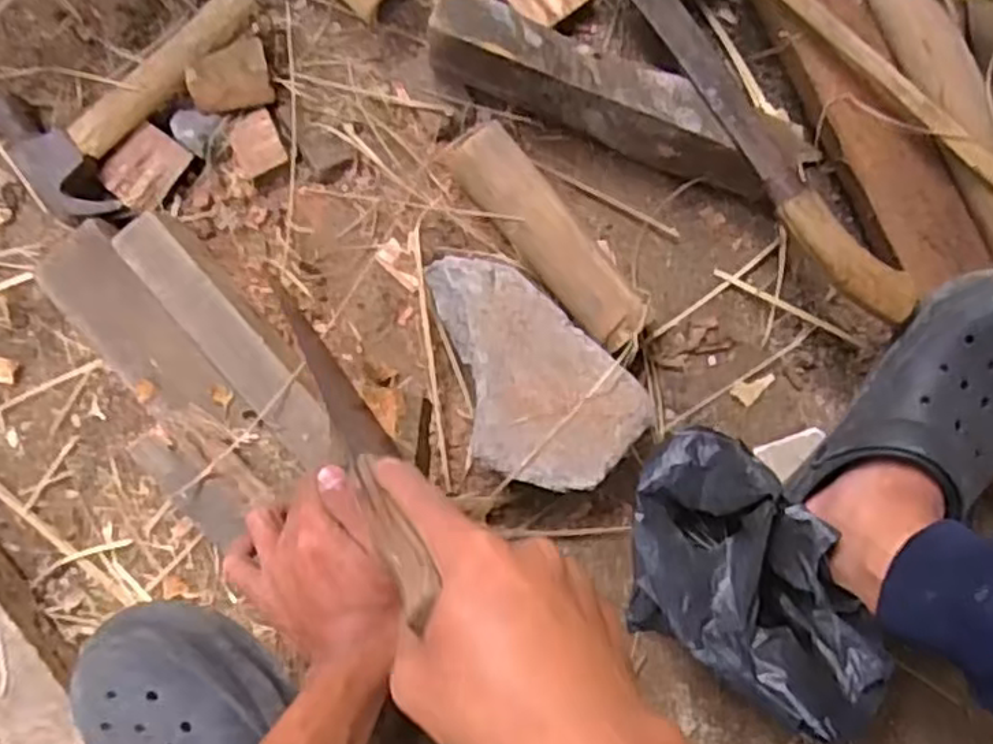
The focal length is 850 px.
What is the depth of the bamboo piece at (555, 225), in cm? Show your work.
Edge pixels: (463, 136), (633, 339)
Real size ~ 19.6 cm
Apparent size = sqrt((633 - 463)**2 + (339 - 136)**2) = 265 px
Depth = focal length * real size / apparent size = 850 * 19.6 / 265 = 62.9 cm
